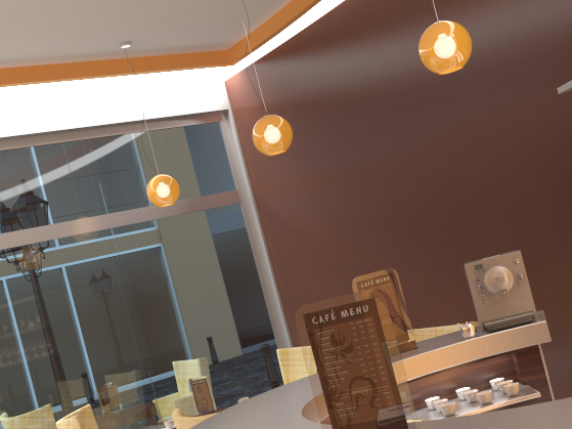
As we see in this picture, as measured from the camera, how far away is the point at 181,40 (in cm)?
864

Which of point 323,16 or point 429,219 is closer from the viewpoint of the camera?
point 429,219

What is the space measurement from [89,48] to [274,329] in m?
3.49

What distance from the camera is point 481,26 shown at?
660 cm

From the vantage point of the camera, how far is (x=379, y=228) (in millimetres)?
8206

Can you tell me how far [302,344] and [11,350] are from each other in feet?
20.5

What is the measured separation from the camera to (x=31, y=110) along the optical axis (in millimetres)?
8533

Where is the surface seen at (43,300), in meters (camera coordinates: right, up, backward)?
(-2.24, -0.79, -8.30)

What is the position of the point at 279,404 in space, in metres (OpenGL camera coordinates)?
(-0.02, -0.78, -3.66)

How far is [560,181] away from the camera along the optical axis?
6.12 m

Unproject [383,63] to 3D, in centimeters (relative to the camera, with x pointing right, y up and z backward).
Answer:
(81, 126, -776)

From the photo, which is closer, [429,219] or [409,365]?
[409,365]

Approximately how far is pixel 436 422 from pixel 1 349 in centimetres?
627

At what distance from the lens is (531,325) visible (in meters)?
4.24

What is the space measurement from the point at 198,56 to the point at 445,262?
11.1 ft

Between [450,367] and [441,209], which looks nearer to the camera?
[450,367]

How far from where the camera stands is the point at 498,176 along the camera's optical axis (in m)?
6.75

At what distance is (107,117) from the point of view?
897 cm

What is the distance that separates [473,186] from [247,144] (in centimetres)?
327

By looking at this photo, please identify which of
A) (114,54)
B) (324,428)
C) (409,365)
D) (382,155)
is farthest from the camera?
(114,54)

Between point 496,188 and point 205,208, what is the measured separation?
3591 mm

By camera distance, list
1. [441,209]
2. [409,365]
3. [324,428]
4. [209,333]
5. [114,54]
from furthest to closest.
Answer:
[209,333] > [114,54] > [441,209] > [409,365] > [324,428]

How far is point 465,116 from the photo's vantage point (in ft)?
22.9
